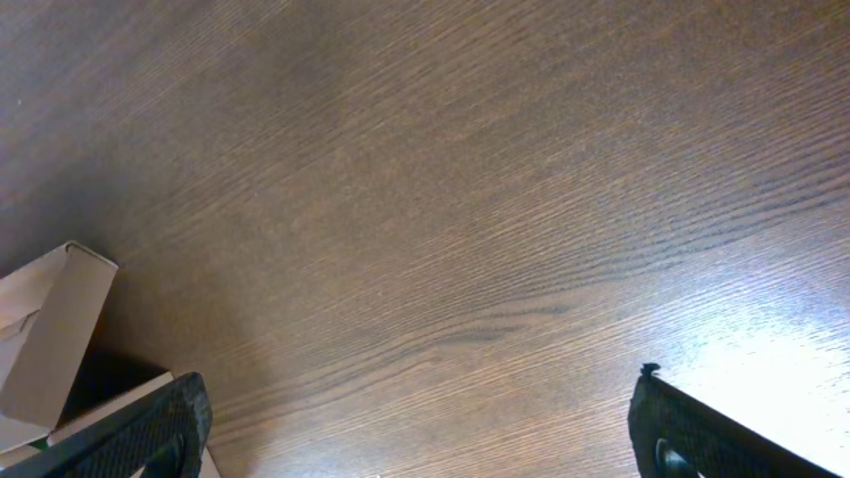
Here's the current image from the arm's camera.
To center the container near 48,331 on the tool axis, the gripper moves 0.257 m left and 0.109 m down.
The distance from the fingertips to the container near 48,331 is 0.325 m.
